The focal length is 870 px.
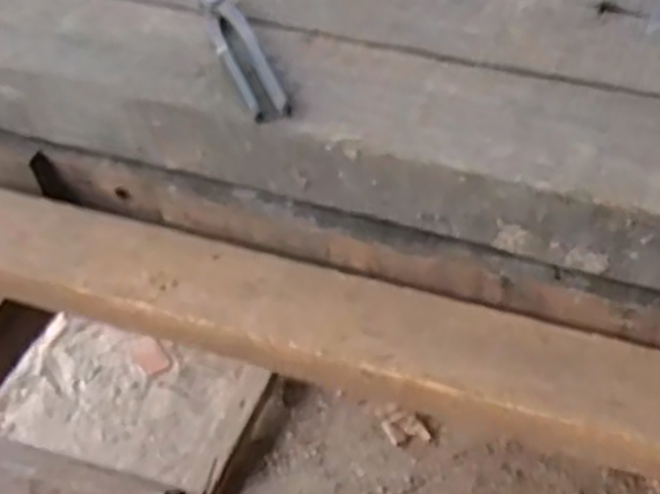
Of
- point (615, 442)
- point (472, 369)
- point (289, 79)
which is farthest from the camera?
point (289, 79)

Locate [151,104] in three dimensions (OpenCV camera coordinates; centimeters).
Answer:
(-16.0, -12.8, 81.1)

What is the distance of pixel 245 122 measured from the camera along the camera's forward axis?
78.2 cm

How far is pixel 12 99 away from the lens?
88.8 centimetres

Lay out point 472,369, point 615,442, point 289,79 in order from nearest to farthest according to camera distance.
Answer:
point 615,442, point 472,369, point 289,79

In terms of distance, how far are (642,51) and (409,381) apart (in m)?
0.37

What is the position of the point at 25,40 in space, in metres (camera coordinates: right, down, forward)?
(-0.298, -0.202, 0.893)

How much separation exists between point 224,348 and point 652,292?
367 mm

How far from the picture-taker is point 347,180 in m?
0.77

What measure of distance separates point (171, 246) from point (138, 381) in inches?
39.23

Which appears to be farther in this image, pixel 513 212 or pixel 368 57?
pixel 368 57

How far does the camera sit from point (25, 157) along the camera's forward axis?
0.92 metres

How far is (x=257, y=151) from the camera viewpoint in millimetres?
795

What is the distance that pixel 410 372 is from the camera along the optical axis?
726mm

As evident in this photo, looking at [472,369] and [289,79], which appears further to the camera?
[289,79]

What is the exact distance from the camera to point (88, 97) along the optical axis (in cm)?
84.2

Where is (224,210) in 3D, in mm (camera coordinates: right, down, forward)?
(-99, -33, 832)

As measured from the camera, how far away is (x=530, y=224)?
0.70 m

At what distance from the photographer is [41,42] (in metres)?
0.89

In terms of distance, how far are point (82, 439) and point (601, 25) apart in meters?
1.24

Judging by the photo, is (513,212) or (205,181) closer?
(513,212)

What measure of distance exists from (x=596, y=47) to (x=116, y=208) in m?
0.51

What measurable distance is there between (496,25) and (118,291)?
43.7 centimetres
